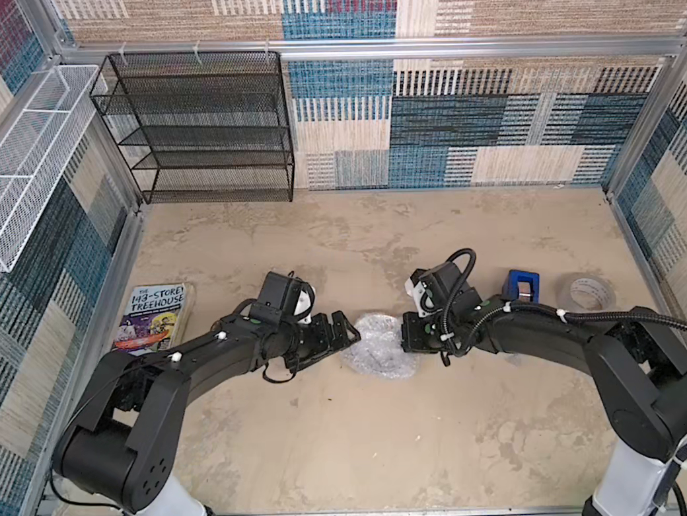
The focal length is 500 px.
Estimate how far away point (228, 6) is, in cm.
90.3
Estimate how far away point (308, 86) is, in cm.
104.9
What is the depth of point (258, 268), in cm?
109.8
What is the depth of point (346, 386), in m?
0.913
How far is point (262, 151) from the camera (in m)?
1.175
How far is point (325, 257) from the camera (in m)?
1.128
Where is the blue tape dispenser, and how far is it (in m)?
(512, 278), 0.999 m
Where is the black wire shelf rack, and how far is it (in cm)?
(185, 126), 112.1 cm
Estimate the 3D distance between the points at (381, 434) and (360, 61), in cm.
70.7
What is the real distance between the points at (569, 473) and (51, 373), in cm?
93.6
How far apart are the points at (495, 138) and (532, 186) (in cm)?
18.9
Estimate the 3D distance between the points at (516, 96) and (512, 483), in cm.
75.9
